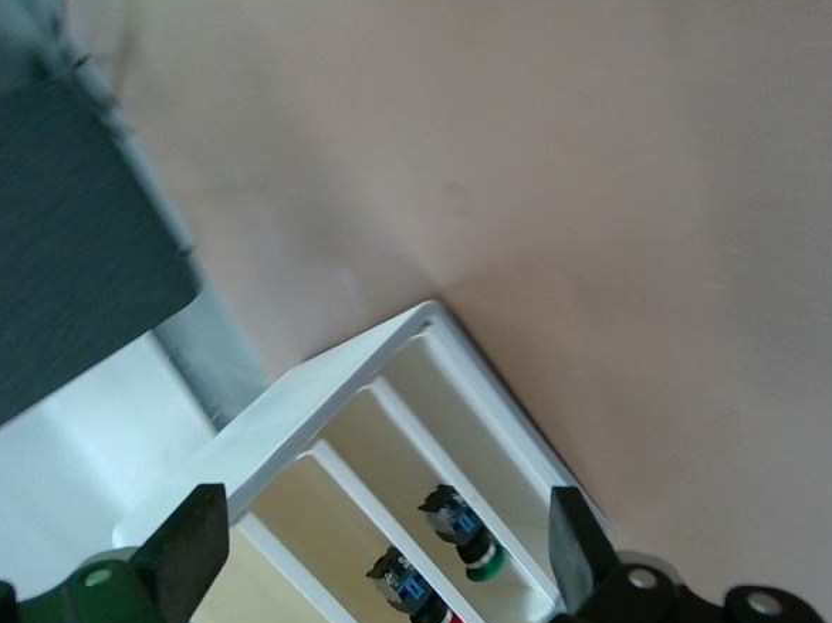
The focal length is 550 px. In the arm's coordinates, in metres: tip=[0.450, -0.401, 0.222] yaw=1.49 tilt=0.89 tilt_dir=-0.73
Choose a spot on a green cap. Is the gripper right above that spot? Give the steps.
Green cap: at (487, 571)
Where the gripper would land: (649, 189)
Gap right in the image ≈ -0.013 m
Gap up in the image ≈ -0.307 m
Image right, in the arm's axes = (cos(yaw), sin(yaw)) = (cos(1.49), sin(1.49)) = (0.081, 0.997)
Image up, in the arm's axes = (-sin(yaw), cos(yaw)) = (-0.997, 0.081)
Move = gap right * image right + gap up * image up = -0.013 * (0.081, 0.997) + (-0.307) * (-0.997, 0.081) = (0.305, -0.038) m
Target = tip + move = (0.450, -0.401) + (0.305, -0.038) = (0.755, -0.439) m
Length of the move = sqrt(0.305^2 + (-0.038)^2) = 0.307 m
Lined up (within 0.02 m)? 0.307 >= 0.02, so no
